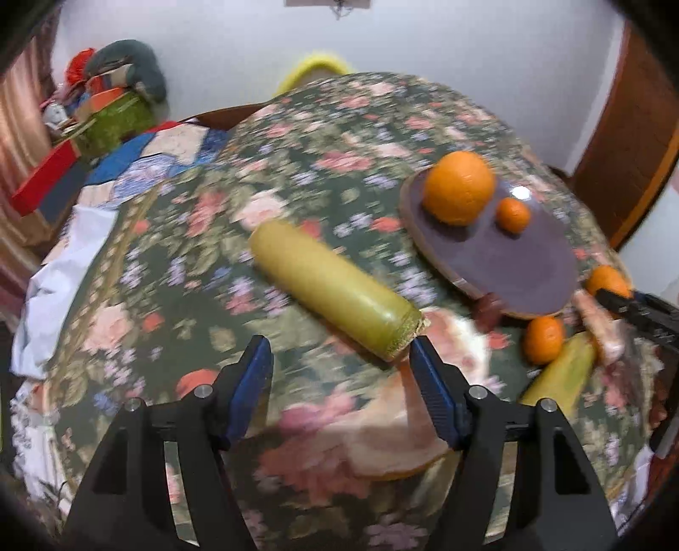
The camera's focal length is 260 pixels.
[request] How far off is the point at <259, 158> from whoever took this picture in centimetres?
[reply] 24.6cm
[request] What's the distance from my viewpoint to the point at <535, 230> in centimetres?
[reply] 22.4cm
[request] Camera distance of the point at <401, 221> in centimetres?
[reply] 21.1cm
